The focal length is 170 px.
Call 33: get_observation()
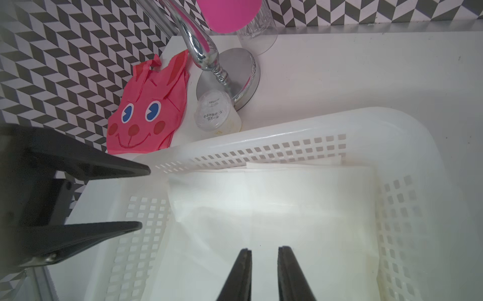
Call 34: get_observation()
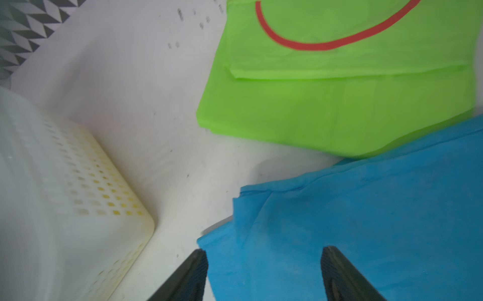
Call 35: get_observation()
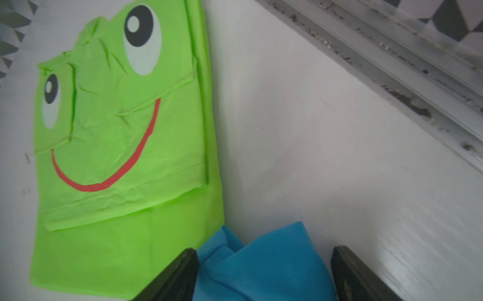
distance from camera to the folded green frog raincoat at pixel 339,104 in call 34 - 14.0 centimeters
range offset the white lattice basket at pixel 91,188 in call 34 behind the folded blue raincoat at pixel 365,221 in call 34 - 3.4 centimeters
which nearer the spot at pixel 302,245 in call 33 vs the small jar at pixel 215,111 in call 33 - the spot at pixel 302,245 in call 33
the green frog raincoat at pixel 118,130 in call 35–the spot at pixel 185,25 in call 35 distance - 9.5 centimeters
